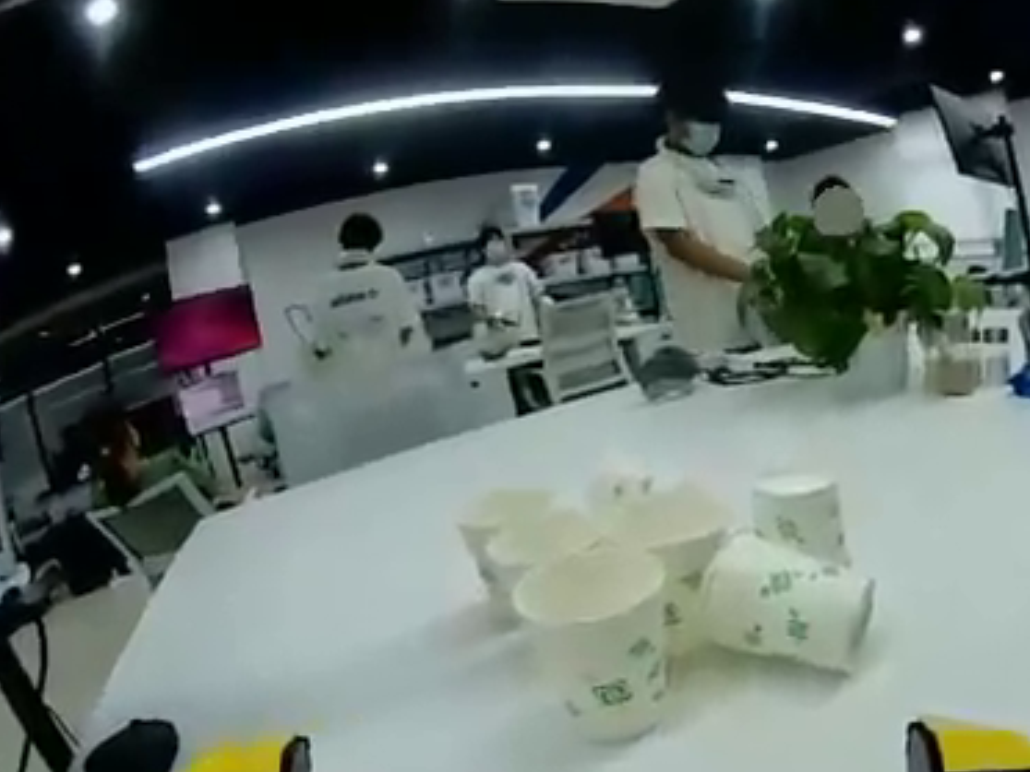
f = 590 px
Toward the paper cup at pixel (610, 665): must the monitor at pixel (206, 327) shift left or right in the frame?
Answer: Right.
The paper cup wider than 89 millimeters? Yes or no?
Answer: No.
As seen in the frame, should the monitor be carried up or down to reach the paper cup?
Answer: Down.
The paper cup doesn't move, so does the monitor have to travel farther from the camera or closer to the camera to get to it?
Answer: Closer.
